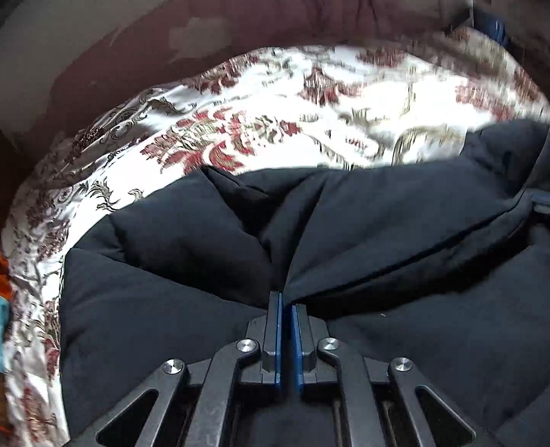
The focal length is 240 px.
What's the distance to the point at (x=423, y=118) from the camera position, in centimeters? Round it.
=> Somewhere near 24 cm.
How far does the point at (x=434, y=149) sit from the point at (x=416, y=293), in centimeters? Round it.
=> ~20 cm
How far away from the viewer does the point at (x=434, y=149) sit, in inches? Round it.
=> Roughly 9 in from the viewpoint.
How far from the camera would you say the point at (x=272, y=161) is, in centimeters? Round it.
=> About 22 cm.
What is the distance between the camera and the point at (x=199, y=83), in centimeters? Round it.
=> The depth is 48 cm.
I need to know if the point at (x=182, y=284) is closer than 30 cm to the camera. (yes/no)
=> yes
